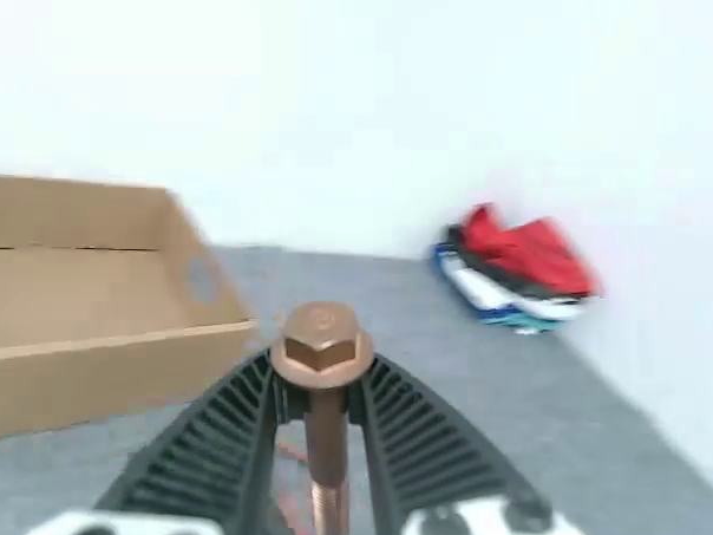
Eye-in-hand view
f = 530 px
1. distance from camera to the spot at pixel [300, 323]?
It's 117 millimetres away.
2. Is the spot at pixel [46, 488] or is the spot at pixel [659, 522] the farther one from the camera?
The spot at pixel [659, 522] is further.
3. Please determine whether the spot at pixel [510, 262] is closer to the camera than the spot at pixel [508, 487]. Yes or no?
no
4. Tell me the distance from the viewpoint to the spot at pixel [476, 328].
It's 665 millimetres away.
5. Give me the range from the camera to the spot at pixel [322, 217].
It's roughly 629 millimetres from the lens.
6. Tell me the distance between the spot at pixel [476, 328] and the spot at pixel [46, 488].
Approximately 493 millimetres.
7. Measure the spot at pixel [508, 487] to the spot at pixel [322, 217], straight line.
roughly 558 millimetres
